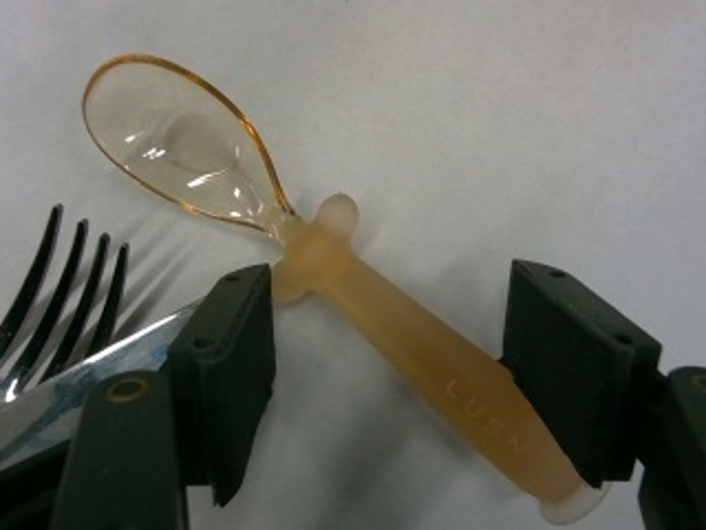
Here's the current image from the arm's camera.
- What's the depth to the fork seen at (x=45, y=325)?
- Depth: 4.0in.
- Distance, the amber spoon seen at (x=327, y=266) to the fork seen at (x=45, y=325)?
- I get 2.5in.
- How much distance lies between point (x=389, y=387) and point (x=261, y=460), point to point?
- Straight line: 1.3in.
